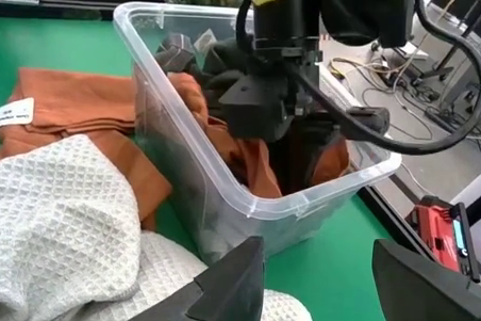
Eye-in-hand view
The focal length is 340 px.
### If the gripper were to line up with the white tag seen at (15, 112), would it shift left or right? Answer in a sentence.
I'd say left.

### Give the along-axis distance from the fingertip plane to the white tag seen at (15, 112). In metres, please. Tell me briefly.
0.246 m.

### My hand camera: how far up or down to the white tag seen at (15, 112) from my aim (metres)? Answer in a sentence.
Shift 0.010 m up to line up.

